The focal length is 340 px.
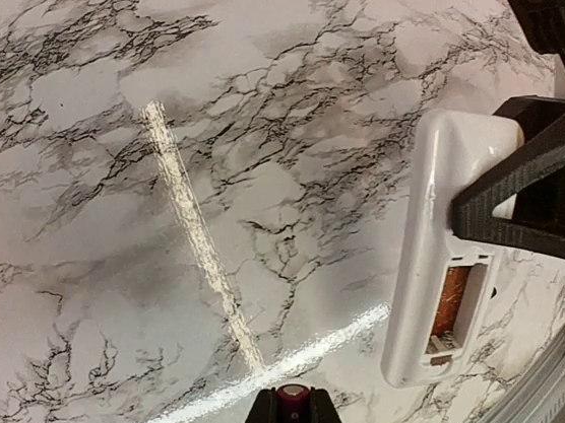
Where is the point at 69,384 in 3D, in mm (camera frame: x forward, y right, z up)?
(154, -124, -98)

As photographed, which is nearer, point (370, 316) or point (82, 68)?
point (82, 68)

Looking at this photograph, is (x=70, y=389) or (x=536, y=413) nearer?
(x=70, y=389)

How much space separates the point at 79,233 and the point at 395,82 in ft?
0.780

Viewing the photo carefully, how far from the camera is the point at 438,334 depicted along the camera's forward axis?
14.5 centimetres

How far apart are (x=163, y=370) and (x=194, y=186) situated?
0.107 metres

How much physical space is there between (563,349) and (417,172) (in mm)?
384

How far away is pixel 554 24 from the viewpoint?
0.320ft

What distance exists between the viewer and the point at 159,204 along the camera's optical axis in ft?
0.596

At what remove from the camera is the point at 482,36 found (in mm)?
289

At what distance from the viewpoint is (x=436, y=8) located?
27.0 cm

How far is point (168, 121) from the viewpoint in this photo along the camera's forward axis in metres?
0.187

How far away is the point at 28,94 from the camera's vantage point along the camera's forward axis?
16.1cm

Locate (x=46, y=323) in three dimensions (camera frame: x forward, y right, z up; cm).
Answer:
(15.4, -13.3, -6.1)

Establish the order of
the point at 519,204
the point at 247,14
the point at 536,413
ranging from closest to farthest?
the point at 519,204
the point at 247,14
the point at 536,413

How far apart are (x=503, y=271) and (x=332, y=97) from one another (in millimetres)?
213

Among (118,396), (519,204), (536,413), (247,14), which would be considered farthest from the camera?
(536,413)

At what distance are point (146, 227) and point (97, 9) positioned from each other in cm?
15.0

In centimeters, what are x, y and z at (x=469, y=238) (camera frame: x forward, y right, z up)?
(11.3, 6.9, -1.0)

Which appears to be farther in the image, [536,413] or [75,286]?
[536,413]

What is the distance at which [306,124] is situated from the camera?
0.700ft

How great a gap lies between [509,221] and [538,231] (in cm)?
1.5

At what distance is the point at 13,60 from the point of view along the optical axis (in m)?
0.158
